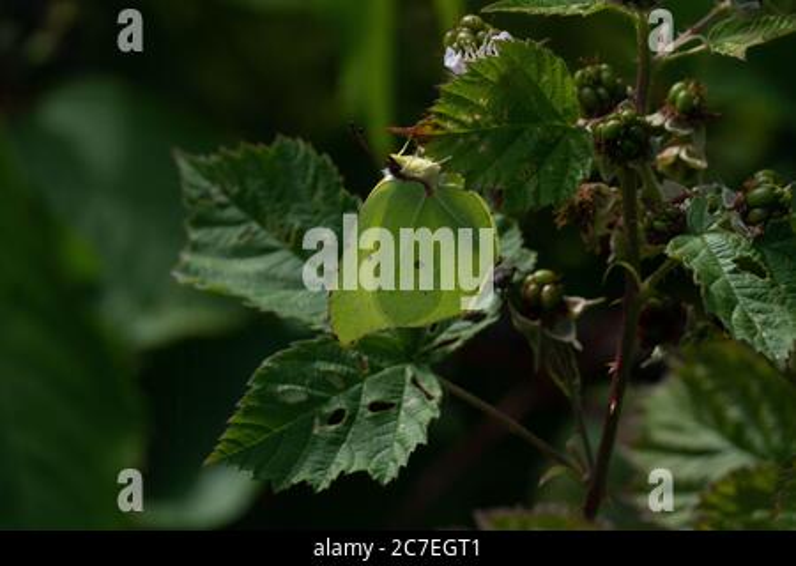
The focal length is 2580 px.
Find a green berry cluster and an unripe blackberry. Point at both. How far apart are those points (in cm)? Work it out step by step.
Green berry cluster: at (623, 137), depth ≈ 51.7 cm
Unripe blackberry: at (765, 198), depth ≈ 52.1 cm
Difference in the image plane ≈ 3.2 cm
Depth difference = 52.1 - 51.7 = 0.4 cm
Total distance = √(difference in the image plane² + depth difference²) = √(3.2² + 0.4²) = 3.2 cm
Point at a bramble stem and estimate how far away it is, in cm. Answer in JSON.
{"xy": [630, 296], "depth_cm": 54.0}
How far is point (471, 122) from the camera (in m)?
0.534
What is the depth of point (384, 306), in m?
0.560
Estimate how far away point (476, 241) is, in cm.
53.9
